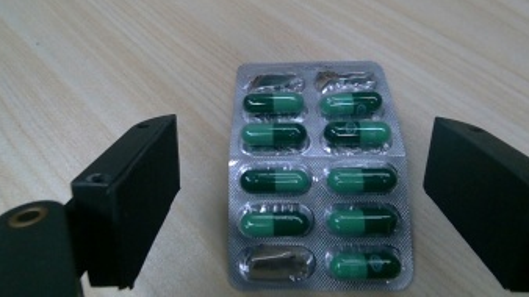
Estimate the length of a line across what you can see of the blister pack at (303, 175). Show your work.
True size: about 5.7 cm
Edge pixels: (229, 175), (407, 175)
Apparent size = 407 - 229 = 178 px
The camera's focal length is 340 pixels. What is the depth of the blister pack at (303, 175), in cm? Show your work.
Distance from the camera = focal length * true size / apparent size = 340 * 5.7 / 178 = 10.9 cm
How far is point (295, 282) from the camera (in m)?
0.105
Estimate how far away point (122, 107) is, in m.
0.134
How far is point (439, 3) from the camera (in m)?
0.148
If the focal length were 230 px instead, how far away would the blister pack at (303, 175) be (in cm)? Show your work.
Distance from the camera = focal length * true size / apparent size = 230 * 5.7 / 178 = 7.4 cm
